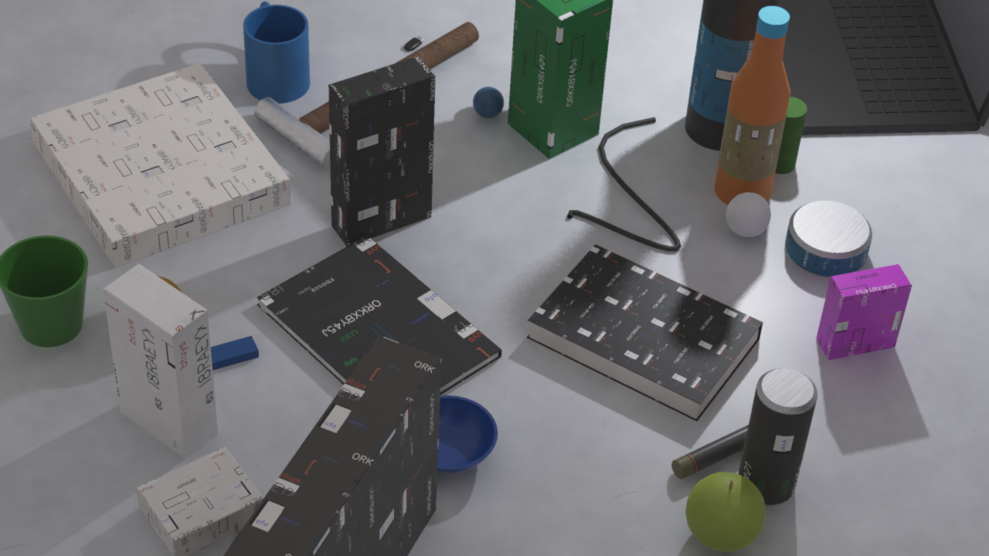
Prompt: depth of the box seen at (382, 149)
Answer in a sentence.
Response: The distance between the lens and the box seen at (382, 149) is 1.91 m.

Prompt: Work out how far point (442, 307) is from the camera's viewpoint. Answer in a sentence.
Response: Point (442, 307) appears at a camera distance of 1.91 m.

Prompt: Point (827, 120) to the box seen at (382, 149), how far? Answer in a sentence.
Response: distance from point (827, 120) to the box seen at (382, 149) is roughly 0.53 m

